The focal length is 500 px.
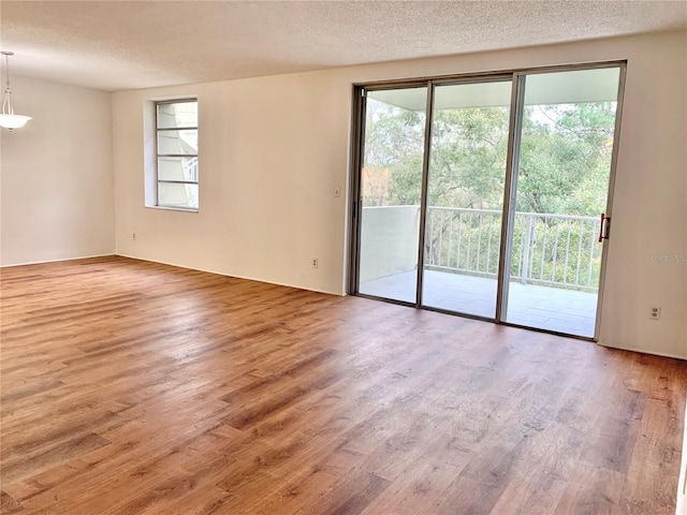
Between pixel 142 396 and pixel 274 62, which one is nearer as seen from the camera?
pixel 142 396

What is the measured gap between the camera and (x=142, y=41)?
4379mm

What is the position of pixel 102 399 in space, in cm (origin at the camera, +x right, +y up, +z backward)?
(-133, -78, -278)

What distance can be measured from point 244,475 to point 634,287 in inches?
130

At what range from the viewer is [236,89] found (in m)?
6.02

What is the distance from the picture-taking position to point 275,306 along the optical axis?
195 inches

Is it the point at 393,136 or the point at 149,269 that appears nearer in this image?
the point at 393,136

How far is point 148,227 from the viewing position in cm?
723

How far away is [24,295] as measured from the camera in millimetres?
5039

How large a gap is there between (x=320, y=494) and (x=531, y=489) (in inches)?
34.2

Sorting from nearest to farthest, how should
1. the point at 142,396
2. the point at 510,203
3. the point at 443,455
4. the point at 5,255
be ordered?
the point at 443,455
the point at 142,396
the point at 510,203
the point at 5,255

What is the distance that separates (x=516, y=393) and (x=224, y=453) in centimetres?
176

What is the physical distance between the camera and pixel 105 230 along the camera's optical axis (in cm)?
759

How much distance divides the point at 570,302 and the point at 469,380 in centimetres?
251

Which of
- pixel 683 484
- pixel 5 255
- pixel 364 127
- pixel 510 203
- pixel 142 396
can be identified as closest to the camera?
pixel 683 484

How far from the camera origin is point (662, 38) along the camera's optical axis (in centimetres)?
366

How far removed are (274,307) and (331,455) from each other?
2.73 metres

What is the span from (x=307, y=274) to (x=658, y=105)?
363 cm

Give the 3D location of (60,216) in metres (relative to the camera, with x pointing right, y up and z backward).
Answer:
(-3.92, 0.57, -6.98)

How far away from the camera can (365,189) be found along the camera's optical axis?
5.36m

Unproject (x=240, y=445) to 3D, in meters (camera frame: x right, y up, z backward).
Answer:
(-0.47, -0.87, -2.33)

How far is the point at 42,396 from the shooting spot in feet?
9.17

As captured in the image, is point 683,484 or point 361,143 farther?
point 361,143
